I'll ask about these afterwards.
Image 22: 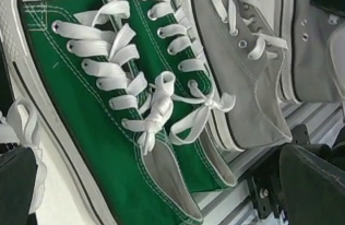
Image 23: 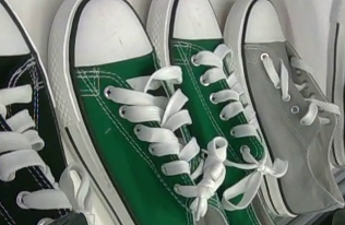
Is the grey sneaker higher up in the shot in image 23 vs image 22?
no
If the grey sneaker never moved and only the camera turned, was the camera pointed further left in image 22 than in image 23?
no
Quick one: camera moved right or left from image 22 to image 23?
left
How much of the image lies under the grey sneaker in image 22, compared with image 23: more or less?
more
